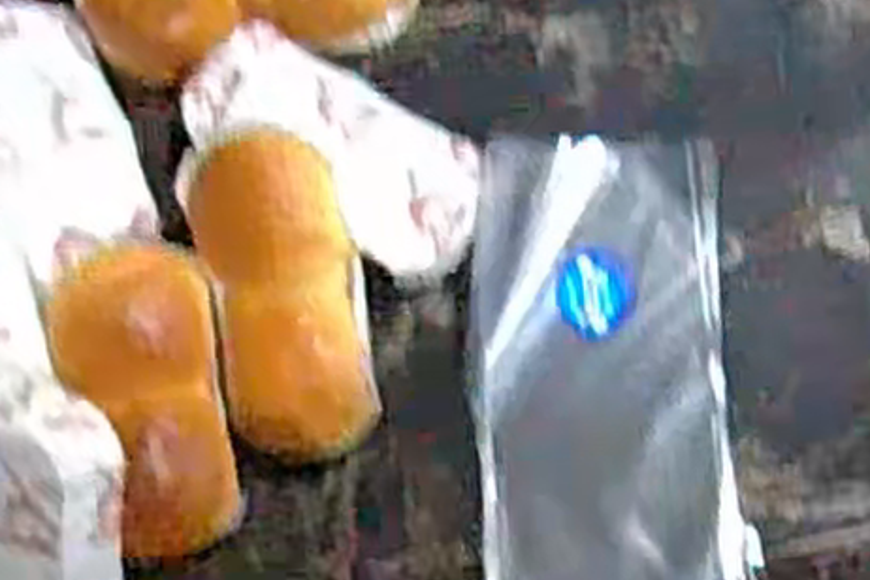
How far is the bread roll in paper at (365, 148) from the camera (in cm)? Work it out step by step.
Edges: (202, 64), (472, 240)
Actual size ≈ 14.4 cm
Size in pixels = √((472 - 202)² + (240 - 64)²) = 322 px
Focal length ≈ 1460 px
Depth = focal length · actual size / size in pixels = 1460 · 14.4 / 322 = 65.3 cm
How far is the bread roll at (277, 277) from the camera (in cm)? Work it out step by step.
Edges: (247, 128), (322, 465)
Actual size ≈ 14.6 cm
Size in pixels = √((322 - 247)² + (465 - 128)²) = 345 px
Depth = focal length · actual size / size in pixels = 1460 · 14.6 / 345 = 61.8 cm
